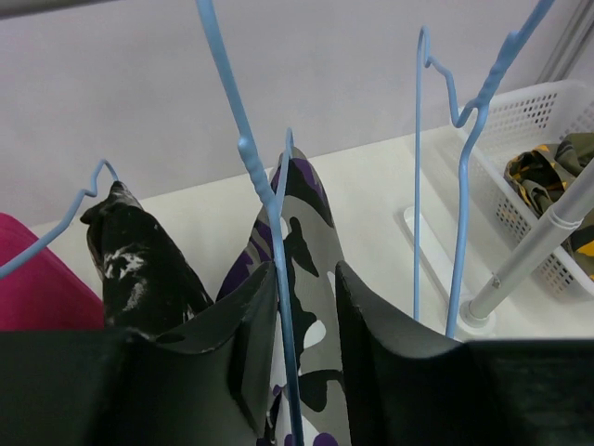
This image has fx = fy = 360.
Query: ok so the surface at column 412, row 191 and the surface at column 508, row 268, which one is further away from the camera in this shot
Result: Between the surface at column 412, row 191 and the surface at column 508, row 268, the object deeper in the scene is the surface at column 412, row 191.
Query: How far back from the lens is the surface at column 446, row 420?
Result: The distance between the lens and the surface at column 446, row 420 is 4 centimetres.
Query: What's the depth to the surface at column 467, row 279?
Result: The camera sees the surface at column 467, row 279 at a depth of 52 centimetres.
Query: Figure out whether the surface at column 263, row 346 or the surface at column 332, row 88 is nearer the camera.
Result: Depth-wise, of the surface at column 332, row 88 and the surface at column 263, row 346, the nearer is the surface at column 263, row 346.
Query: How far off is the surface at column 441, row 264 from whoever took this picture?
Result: From the look of it, the surface at column 441, row 264 is 51 centimetres from the camera.
